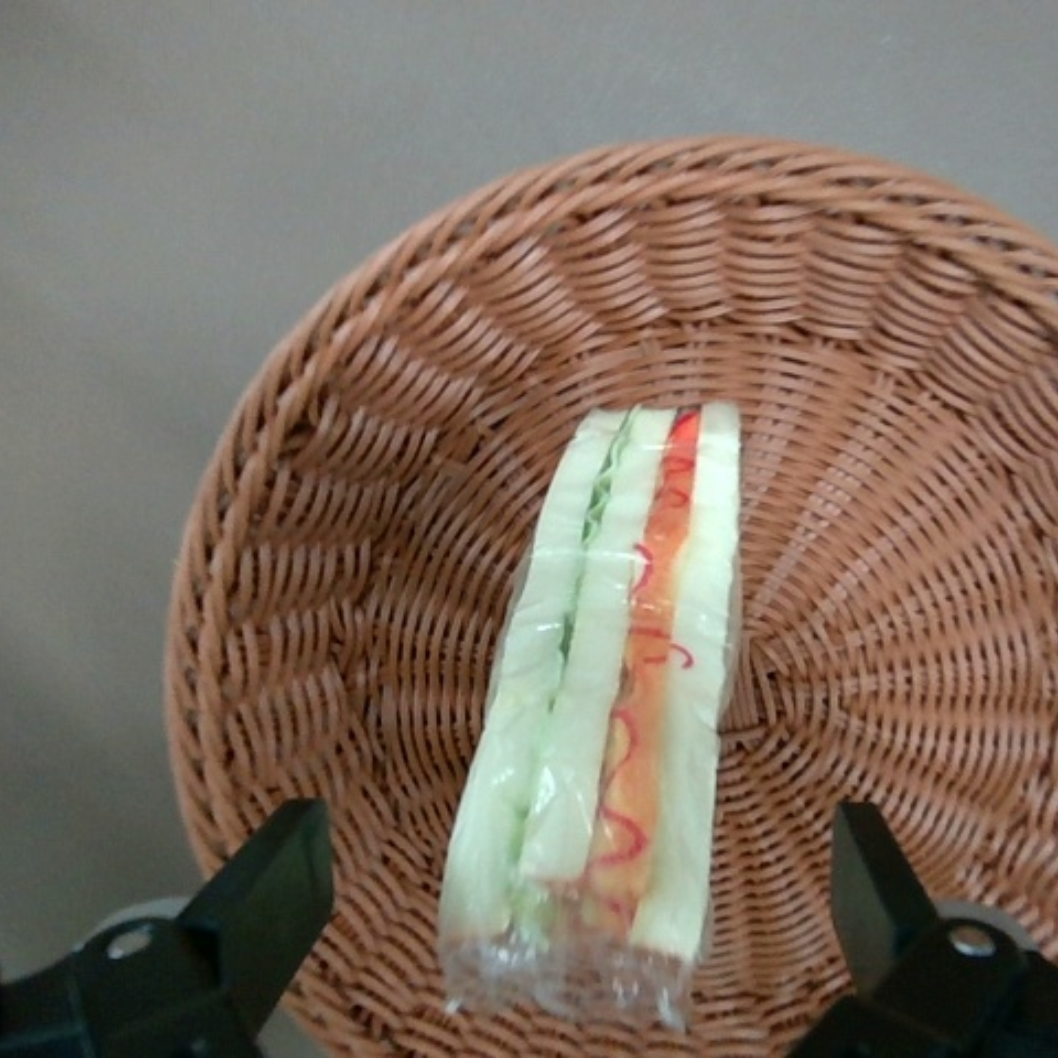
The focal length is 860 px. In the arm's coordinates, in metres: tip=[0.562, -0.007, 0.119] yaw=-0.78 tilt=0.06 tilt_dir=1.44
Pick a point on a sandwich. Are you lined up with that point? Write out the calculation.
Sandwich: pixel (605, 715)
Spot straight below the gripper: (588, 814)
Error right in the image ≈ 0.003 m
Error up in the image ≈ 0.016 m
Image right, in the arm's axes = (cos(yaw), sin(yaw)) = (cos(-0.78), sin(-0.78)) = (0.711, -0.703)
Image up, in the arm's axes = (-sin(yaw), cos(yaw)) = (0.703, 0.711)
Move = error right * image right + error up * image up = 0.003 * (0.711, -0.703) + 0.016 * (0.703, 0.711) = (0.013, 0.009) m
Target = tip + move = (0.562, -0.007) + (0.013, 0.009) = (0.575, 0.002) m
Length of the move = sqrt(0.013^2 + 0.009^2) = 0.016 m
Lined up (within 0.02 m)? 0.016 < 0.02, so yes
